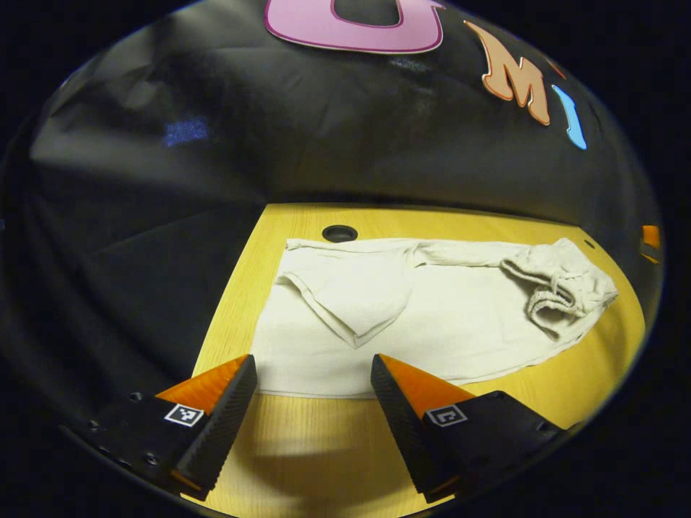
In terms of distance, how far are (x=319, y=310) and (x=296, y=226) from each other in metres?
0.197

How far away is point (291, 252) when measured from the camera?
0.295m

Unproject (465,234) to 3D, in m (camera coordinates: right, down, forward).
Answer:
(0.227, -0.052, 0.390)

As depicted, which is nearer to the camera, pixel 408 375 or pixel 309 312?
pixel 408 375

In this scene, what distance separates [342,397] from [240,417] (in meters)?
0.089

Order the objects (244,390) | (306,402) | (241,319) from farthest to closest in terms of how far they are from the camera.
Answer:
1. (241,319)
2. (306,402)
3. (244,390)

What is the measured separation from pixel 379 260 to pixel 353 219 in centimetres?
14.9

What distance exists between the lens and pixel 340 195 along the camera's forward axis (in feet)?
1.352

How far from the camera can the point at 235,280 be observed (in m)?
0.256

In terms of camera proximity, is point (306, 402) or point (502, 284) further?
point (502, 284)

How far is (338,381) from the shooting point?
0.160m

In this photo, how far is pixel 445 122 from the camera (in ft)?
1.013

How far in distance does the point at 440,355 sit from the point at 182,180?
457mm

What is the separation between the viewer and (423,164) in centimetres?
37.1

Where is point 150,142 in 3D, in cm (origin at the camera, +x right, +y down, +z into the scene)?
(-30.1, -22.0, 22.0)

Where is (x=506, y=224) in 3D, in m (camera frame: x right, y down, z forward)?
(0.389, -0.093, 0.448)

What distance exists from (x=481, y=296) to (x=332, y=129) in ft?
1.122

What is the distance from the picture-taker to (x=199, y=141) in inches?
10.78

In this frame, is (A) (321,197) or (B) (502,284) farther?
(A) (321,197)

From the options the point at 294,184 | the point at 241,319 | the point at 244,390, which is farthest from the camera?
the point at 294,184

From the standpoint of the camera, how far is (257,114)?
26.9cm

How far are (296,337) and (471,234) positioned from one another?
1.229 ft

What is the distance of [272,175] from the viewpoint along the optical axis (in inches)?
14.18
